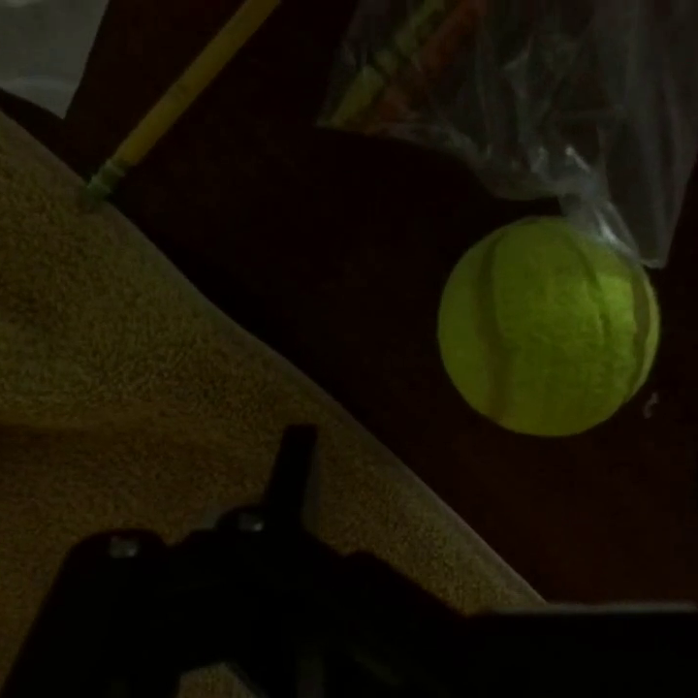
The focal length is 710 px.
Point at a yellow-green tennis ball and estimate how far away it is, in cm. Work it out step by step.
Pixel: (550, 311)
Endpoints: (452, 273), (639, 387)
Apparent size = √((639 - 452)² + (387 - 273)²) = 219 px
Real size ≈ 6.0 cm
Depth = focal length · real size / apparent size = 710 · 6.0 / 219 = 19.5 cm
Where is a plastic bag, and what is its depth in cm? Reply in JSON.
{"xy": [541, 85], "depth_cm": 16.6}
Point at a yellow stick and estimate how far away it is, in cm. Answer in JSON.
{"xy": [101, 185], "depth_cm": 21.1}
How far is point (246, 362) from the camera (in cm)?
22.5
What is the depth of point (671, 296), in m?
0.246
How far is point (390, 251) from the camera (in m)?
0.231
